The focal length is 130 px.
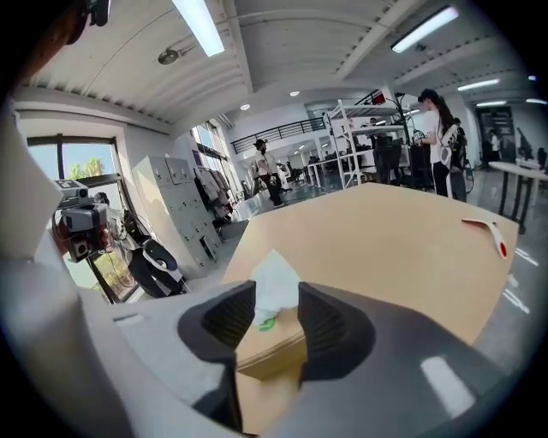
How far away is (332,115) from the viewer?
6.467 ft

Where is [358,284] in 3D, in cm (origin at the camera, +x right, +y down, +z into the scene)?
(17.2, 14.1, 22.5)

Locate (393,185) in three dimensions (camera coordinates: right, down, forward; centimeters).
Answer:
(177.9, -48.6, 152.1)

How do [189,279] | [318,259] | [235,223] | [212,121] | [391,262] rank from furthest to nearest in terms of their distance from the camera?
[212,121] → [235,223] → [189,279] → [318,259] → [391,262]

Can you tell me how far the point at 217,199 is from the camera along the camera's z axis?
9.907ft

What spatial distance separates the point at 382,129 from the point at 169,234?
4.037m

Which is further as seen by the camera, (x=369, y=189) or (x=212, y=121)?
(x=212, y=121)

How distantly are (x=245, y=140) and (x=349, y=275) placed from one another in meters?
6.099

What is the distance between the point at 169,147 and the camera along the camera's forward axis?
2.014m

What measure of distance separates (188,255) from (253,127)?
5653 millimetres

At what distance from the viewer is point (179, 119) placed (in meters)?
1.916

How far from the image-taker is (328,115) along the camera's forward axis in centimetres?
205.9

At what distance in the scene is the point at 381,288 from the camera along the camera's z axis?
0.616 ft

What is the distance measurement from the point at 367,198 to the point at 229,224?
269.4 centimetres

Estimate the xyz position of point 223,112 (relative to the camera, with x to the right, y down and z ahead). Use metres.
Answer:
(-1.042, -2.075, 2.029)

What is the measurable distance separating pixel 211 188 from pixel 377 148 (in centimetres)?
326.5

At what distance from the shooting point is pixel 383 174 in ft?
5.048

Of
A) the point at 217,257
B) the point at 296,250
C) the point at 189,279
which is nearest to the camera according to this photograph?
the point at 296,250

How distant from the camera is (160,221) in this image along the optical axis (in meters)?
1.375

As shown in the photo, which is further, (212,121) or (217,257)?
(212,121)

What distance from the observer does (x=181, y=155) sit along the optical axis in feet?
7.724

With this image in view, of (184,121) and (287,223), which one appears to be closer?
(287,223)

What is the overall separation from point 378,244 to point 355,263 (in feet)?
0.339
